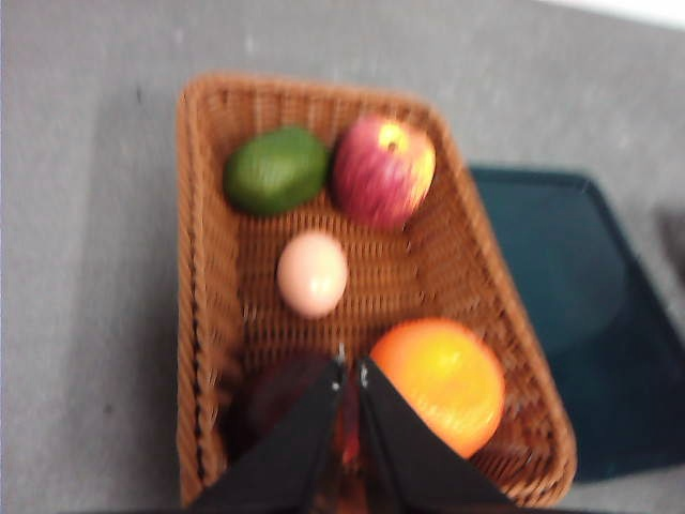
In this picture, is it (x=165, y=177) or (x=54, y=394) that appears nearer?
(x=54, y=394)

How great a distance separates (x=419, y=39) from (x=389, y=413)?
1.760ft

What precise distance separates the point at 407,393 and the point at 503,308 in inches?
3.62

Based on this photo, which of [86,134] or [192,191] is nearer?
[192,191]

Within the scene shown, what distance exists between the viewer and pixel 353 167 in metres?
0.322

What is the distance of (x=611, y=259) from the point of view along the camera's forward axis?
1.436ft

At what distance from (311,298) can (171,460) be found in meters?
0.115

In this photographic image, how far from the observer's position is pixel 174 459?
0.859ft

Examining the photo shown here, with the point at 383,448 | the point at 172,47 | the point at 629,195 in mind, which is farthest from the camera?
the point at 629,195

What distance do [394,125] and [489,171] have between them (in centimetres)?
14.4

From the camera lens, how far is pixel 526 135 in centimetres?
50.9

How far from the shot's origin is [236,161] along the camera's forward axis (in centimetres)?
31.0

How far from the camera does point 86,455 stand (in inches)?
9.92

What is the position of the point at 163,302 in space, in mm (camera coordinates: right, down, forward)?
(-121, 29, 306)

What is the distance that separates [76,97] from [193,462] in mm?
303

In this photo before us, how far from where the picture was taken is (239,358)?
283 millimetres

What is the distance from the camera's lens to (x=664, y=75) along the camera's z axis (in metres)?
0.675

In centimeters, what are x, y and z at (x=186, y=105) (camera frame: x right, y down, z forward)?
(-10.9, -9.7, 31.4)

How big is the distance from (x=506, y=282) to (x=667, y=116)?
46.5 cm

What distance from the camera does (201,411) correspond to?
8.57 inches

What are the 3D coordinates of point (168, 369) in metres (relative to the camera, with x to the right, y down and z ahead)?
(-0.110, 0.066, 0.285)

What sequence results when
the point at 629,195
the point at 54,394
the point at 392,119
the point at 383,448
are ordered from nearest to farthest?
the point at 383,448 < the point at 54,394 < the point at 392,119 < the point at 629,195

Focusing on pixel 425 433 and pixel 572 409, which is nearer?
pixel 425 433
